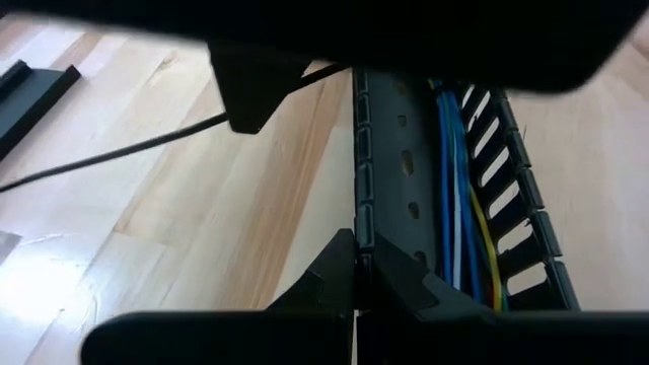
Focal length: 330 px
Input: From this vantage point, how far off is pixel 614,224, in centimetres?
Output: 14.1 centimetres
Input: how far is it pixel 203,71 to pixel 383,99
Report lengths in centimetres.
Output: 13.3 centimetres
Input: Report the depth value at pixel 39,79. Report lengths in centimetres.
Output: 23.6 centimetres
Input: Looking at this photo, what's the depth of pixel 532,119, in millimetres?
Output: 176 millimetres
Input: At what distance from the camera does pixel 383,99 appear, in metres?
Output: 0.176 metres
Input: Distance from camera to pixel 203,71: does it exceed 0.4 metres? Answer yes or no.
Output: no
